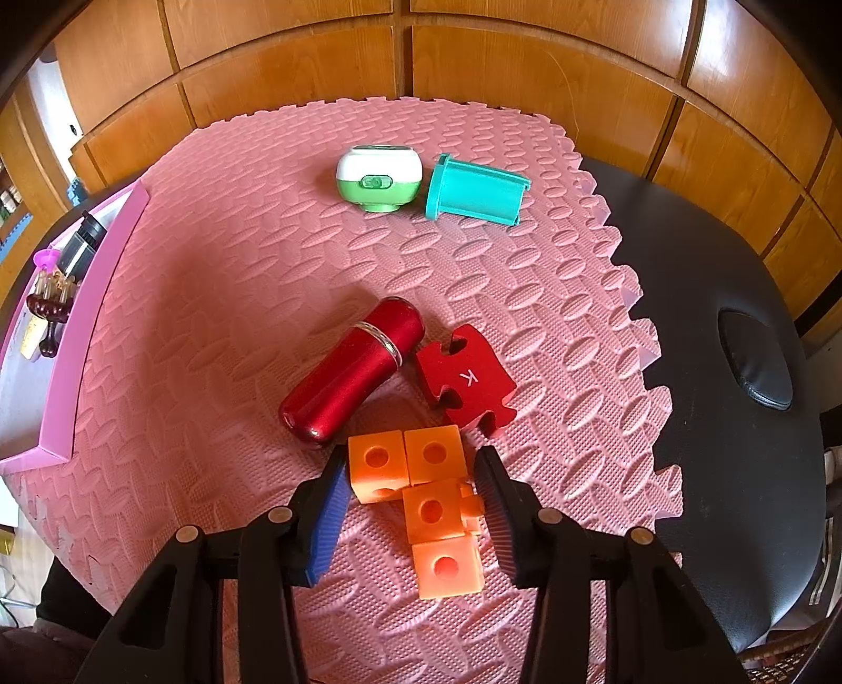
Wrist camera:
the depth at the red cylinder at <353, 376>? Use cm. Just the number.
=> 11.8
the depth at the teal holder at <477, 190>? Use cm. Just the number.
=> 16.7
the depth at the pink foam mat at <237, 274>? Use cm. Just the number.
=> 17.5
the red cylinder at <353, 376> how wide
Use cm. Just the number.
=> 2.3
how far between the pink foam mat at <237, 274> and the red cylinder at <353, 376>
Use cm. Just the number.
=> 12.1
